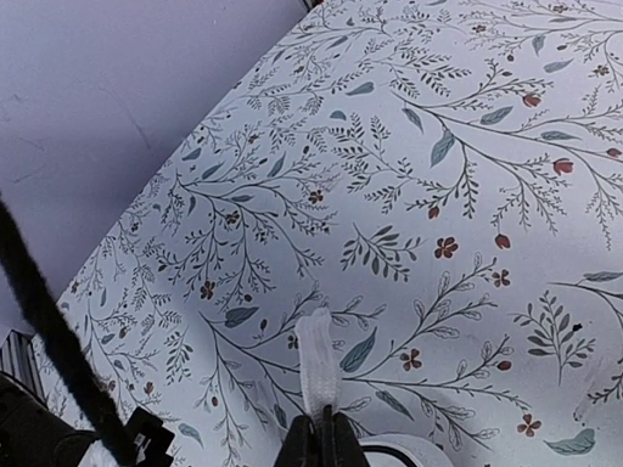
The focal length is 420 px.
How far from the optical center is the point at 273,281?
329 millimetres

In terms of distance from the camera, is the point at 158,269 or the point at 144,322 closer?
the point at 144,322

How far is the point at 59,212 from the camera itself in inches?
20.62

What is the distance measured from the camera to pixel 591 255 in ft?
0.706

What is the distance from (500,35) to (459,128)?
0.434 feet

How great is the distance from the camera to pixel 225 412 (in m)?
0.284

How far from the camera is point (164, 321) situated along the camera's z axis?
0.366m

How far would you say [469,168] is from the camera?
294 millimetres

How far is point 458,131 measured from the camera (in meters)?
0.317

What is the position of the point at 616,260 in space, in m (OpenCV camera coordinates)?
(0.185, 0.018, 0.205)

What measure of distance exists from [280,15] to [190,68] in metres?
0.181

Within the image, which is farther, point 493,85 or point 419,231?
point 493,85

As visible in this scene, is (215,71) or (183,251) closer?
(183,251)

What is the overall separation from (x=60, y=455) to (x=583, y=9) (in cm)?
52.8

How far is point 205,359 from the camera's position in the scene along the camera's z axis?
1.049ft

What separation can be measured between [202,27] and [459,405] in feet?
1.904

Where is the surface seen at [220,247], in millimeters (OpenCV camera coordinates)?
(-84, 13, 380)

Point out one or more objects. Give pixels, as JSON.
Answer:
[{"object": "white lace", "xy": [314, 360]}]
